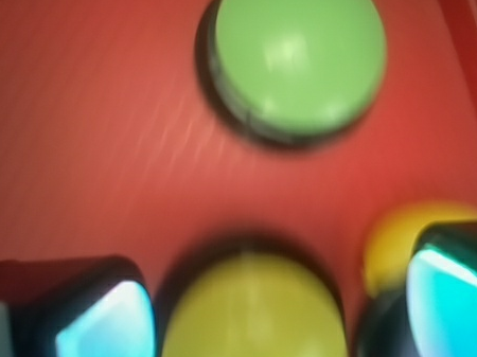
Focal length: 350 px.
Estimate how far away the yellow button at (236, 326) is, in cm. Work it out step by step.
True span ~ 6.5 cm
Edge pixels: (167, 327), (342, 326)
Apparent span = sqrt((342 - 167)**2 + (327 - 326)**2) = 175 px
Depth = focal length * true span / apparent span = 350 * 6.5 / 175 = 13.0 cm
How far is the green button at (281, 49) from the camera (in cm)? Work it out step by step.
True span ~ 7.4 cm
Edge pixels: (210, 49), (386, 49)
Apparent span = 386 - 210 = 176 px
Depth = focal length * true span / apparent span = 350 * 7.4 / 176 = 14.7 cm
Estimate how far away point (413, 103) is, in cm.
18.5
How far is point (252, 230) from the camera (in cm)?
16.2
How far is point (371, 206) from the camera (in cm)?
17.7
